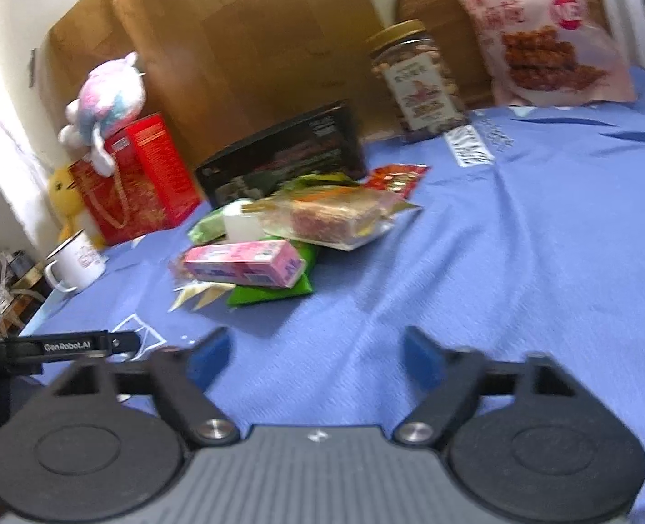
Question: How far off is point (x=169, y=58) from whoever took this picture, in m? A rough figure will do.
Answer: about 0.48 meters

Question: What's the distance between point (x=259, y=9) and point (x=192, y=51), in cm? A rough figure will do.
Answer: about 14 centimeters

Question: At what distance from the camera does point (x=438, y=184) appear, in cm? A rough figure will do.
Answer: about 26 centimeters

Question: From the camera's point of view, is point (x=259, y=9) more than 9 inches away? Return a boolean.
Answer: true

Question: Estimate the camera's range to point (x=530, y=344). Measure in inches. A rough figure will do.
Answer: about 5 inches

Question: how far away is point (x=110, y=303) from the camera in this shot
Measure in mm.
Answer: about 361 millimeters

